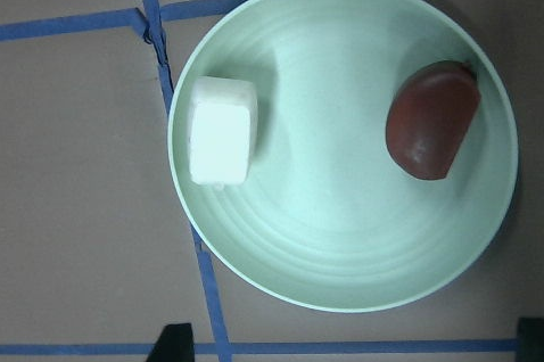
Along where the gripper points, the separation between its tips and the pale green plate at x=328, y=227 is 18 centimeters.
